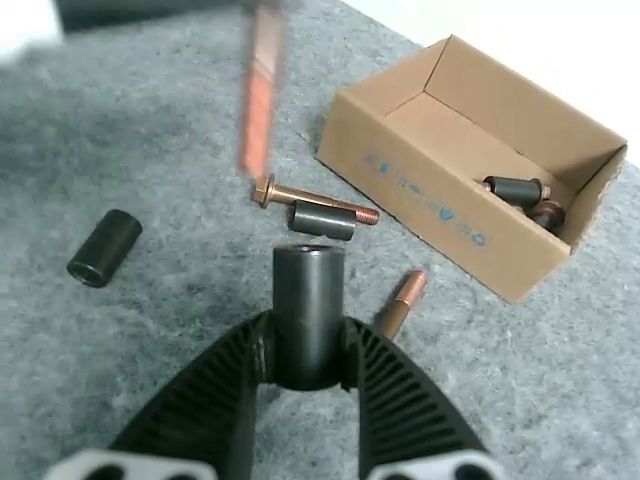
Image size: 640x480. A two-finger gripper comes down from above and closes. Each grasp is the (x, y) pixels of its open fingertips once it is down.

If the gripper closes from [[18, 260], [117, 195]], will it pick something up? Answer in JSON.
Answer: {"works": false, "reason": "misses"}

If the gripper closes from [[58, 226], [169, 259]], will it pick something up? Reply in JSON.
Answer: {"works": true}

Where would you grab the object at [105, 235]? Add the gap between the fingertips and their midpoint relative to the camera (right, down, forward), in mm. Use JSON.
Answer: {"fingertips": [[67, 237], [150, 264]], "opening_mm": 40, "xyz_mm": [-104, 5, 211]}

